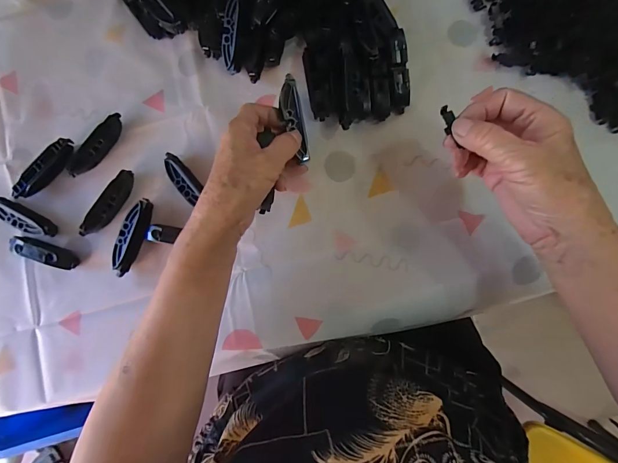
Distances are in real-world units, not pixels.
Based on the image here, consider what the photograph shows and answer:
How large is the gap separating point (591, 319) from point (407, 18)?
1.066ft

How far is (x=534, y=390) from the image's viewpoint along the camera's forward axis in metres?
0.812

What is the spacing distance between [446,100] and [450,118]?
103 millimetres

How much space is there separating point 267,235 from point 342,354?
0.494ft

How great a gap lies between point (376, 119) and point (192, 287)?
0.799ft

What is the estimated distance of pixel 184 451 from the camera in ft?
0.938

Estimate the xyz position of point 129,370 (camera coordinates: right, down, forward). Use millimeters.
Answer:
(-133, 102, 259)

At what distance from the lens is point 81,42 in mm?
380

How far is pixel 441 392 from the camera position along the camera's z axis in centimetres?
36.0

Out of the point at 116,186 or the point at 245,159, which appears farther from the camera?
the point at 116,186

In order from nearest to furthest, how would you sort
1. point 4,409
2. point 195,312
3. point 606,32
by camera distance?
point 195,312
point 606,32
point 4,409

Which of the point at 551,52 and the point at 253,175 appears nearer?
the point at 253,175

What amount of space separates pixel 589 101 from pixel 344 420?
38.3 centimetres

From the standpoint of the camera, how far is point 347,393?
1.044 feet

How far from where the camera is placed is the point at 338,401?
1.019ft

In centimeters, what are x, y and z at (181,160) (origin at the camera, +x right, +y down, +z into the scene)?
(-13.7, -7.7, 36.3)

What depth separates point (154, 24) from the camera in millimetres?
358

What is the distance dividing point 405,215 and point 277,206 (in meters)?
0.131

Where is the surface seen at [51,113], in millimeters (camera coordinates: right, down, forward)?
(-292, -134, 376)

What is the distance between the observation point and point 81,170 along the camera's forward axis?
364 mm

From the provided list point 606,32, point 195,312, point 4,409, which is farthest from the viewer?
point 4,409

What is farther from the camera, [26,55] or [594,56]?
[26,55]

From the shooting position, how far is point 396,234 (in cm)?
34.4
